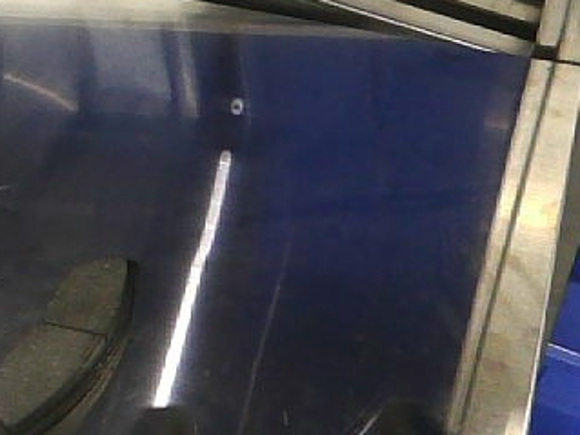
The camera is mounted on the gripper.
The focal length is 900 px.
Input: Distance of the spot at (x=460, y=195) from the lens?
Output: It's about 19.2 in away.
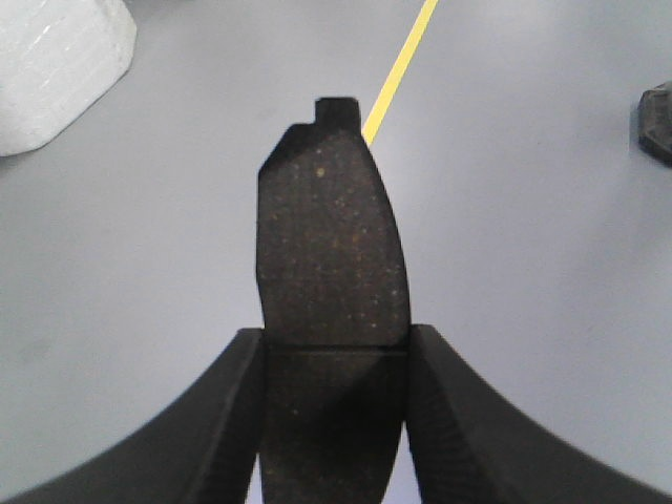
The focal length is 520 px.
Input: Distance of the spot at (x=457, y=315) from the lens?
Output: It's about 49.2 in away.
